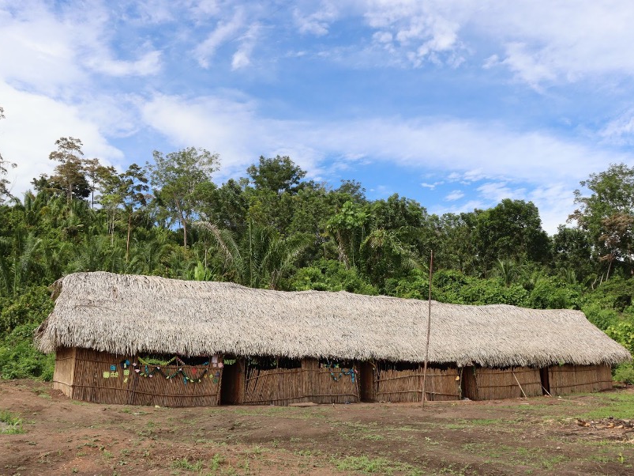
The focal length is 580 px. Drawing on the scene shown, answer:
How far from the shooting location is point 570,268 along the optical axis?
34.9 metres

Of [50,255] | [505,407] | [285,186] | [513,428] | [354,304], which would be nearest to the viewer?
[513,428]

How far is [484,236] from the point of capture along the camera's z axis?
3358 cm

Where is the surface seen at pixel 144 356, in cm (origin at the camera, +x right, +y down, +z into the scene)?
(-391, 268, 1323)

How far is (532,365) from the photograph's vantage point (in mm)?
17044

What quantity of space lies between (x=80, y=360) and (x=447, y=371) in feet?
30.8

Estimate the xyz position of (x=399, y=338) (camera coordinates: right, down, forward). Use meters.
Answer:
(2.24, 2.75, 15.90)

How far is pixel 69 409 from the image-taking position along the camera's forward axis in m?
11.1

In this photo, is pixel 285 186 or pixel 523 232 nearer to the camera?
pixel 523 232

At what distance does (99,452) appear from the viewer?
7143 mm

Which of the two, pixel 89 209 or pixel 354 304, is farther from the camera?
pixel 89 209

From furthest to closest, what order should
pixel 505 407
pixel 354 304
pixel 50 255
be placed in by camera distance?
pixel 50 255 → pixel 354 304 → pixel 505 407

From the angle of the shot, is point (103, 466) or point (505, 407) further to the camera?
point (505, 407)

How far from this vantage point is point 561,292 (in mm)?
25475

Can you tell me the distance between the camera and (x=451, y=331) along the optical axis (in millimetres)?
17102

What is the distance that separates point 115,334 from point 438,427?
6.87 metres

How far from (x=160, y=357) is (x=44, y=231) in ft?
59.6

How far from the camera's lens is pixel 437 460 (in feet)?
24.0

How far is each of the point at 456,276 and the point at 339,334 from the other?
528 inches

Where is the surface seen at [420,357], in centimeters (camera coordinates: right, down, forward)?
(272, 315, 1533)

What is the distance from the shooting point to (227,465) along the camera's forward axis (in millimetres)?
6756

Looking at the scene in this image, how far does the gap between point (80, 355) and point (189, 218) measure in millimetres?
21365

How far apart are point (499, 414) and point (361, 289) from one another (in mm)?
12337
